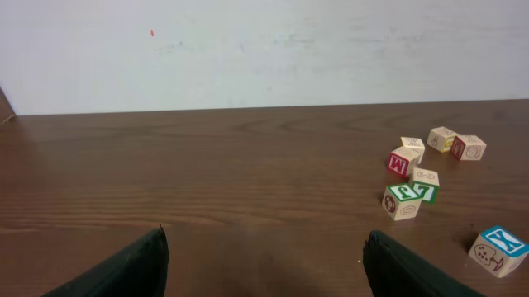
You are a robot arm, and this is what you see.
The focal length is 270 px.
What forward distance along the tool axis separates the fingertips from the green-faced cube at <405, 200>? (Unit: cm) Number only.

18

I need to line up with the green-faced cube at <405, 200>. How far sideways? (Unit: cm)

16 right

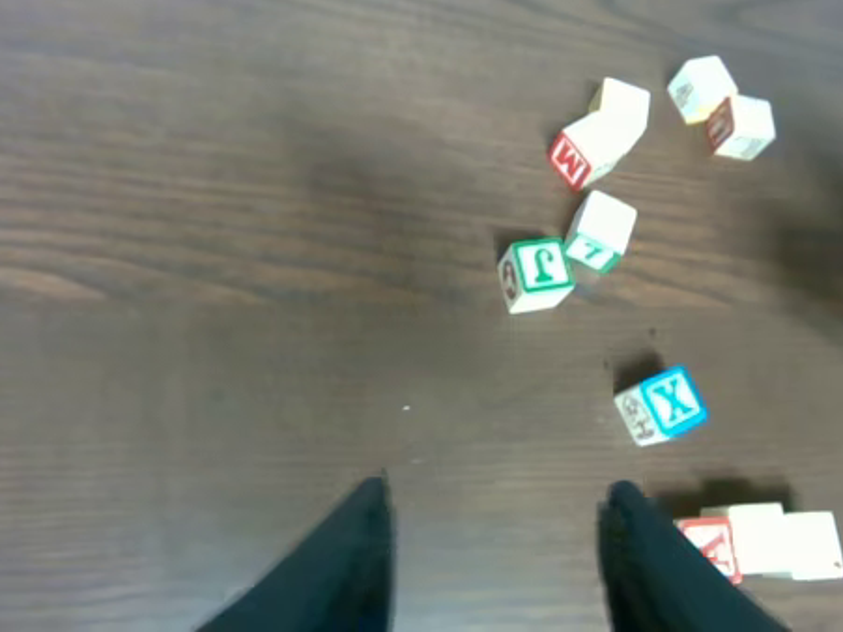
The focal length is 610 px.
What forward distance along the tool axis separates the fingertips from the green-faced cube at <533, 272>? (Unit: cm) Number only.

22

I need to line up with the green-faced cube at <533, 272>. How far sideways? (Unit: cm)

2 right

